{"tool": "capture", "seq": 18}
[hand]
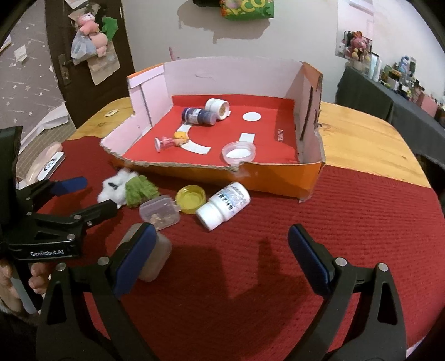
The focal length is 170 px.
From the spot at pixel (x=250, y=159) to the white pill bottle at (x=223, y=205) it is 3 inches.
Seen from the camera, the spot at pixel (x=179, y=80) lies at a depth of 12 inches.
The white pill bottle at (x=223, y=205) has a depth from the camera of 6 inches.
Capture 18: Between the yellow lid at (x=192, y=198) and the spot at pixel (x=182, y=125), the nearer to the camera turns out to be the yellow lid at (x=192, y=198).
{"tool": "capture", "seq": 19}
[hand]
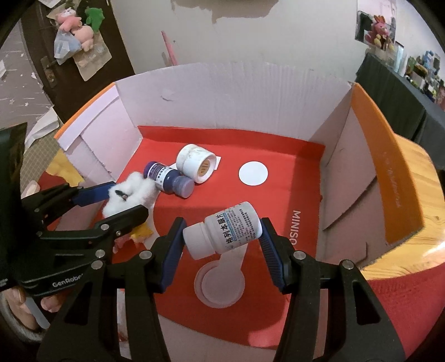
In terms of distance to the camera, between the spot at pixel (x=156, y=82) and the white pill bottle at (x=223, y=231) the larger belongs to the spot at pixel (x=156, y=82).
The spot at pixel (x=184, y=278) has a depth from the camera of 5 inches.
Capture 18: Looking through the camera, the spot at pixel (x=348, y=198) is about 6 inches away.
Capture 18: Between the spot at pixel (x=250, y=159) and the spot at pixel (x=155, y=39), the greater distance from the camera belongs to the spot at pixel (x=155, y=39).
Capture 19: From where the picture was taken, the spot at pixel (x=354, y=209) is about 4 inches away.
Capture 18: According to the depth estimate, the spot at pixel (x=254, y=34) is 33 inches from the camera.
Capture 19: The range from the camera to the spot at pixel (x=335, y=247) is 4 inches.
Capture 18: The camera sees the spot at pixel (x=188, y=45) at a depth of 40 inches.
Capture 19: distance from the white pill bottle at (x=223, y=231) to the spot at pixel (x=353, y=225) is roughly 4 inches
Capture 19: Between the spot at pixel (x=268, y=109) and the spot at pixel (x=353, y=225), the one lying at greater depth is the spot at pixel (x=268, y=109).
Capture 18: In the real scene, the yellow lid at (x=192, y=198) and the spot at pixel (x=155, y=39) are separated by 60 inches, point to point.
